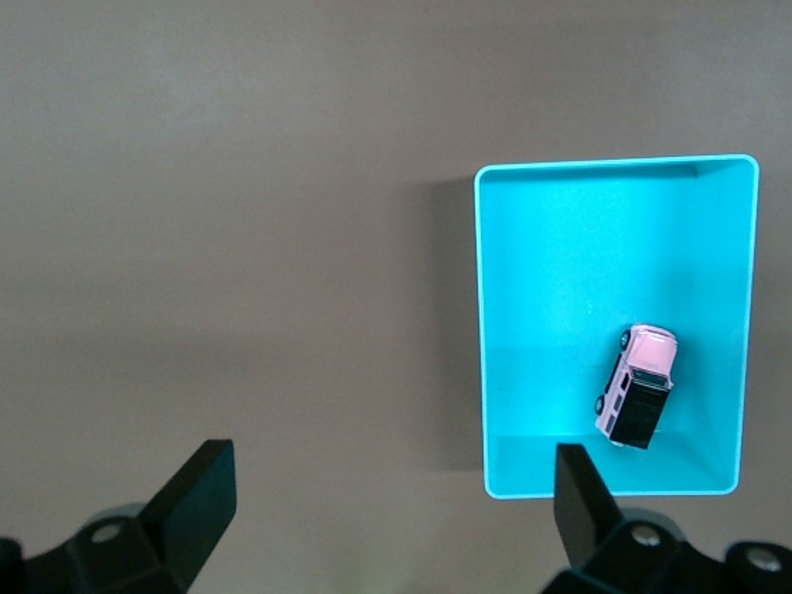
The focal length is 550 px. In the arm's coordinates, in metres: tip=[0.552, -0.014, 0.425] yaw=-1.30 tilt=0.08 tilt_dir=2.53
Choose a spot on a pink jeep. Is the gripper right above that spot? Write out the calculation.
Pink jeep: pixel (628, 409)
Going straight down, the gripper lands at: (445, 247)
Offset right in the picture ~ 0.184 m
Offset up in the picture ~ -0.160 m
Picture right, in the arm's axes = (cos(yaw), sin(yaw)) = (cos(-1.30), sin(-1.30)) = (0.267, -0.964)
Picture up, in the arm's axes = (-sin(yaw), cos(yaw)) = (0.964, 0.267)
Move = offset right * picture right + offset up * picture up = 0.184 * (0.267, -0.964) + (-0.160) * (0.964, 0.267) = (-0.105, -0.220) m
New position = tip + move = (0.552, -0.014) + (-0.105, -0.220) = (0.447, -0.234) m
Length of the move = sqrt((-0.105)**2 + (-0.220)**2) = 0.244 m
Lined up (within 0.02 m)? 0.244 >= 0.02, so no
